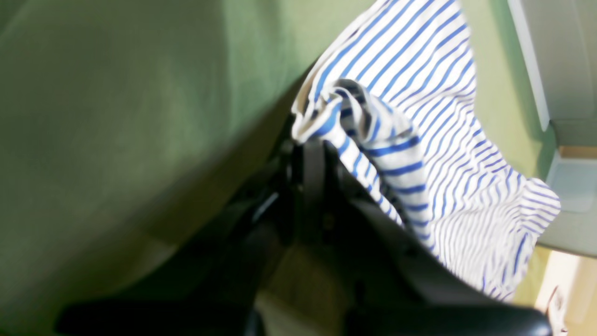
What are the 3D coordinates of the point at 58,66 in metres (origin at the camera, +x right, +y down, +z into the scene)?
(-0.144, -0.061, 0.146)

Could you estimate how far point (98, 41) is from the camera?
0.507 ft

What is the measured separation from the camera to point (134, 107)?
0.549 feet

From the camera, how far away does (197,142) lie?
19.0 centimetres

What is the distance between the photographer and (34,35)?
13.9cm

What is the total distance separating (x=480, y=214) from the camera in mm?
417

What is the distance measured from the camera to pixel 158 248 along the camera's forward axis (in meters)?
0.180

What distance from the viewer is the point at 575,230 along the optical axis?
58.6 cm

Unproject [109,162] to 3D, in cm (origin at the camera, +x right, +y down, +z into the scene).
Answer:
(-12.5, -0.5, 16.3)

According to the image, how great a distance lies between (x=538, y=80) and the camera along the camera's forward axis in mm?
549

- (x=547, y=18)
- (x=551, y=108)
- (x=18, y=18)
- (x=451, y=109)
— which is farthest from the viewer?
(x=551, y=108)

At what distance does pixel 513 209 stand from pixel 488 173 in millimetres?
138

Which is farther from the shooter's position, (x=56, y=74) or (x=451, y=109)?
(x=451, y=109)

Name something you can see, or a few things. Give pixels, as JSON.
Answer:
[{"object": "t-shirt", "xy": [372, 135]}]

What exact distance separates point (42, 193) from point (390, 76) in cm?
27.9

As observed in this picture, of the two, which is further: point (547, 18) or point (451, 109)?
point (547, 18)

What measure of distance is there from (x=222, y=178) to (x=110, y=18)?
0.411 ft

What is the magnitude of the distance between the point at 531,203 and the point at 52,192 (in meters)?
0.683
